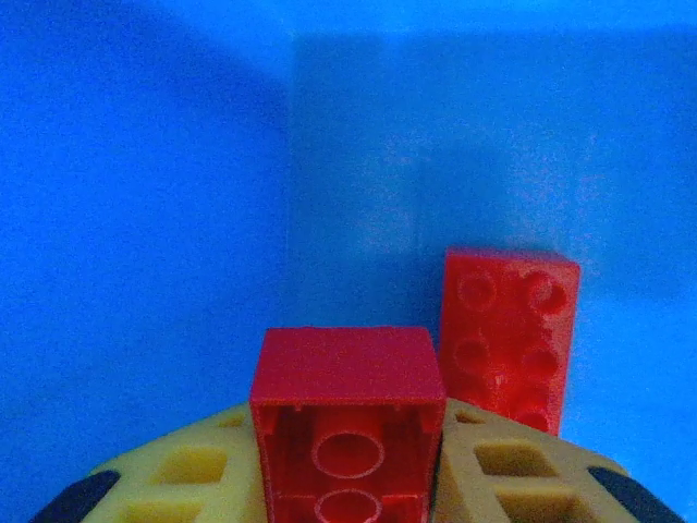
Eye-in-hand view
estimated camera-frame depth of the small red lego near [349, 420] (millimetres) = 69
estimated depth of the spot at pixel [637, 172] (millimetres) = 111
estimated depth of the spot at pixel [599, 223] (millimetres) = 117
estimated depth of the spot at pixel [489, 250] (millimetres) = 120
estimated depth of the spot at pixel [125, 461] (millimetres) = 65
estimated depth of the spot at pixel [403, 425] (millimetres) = 72
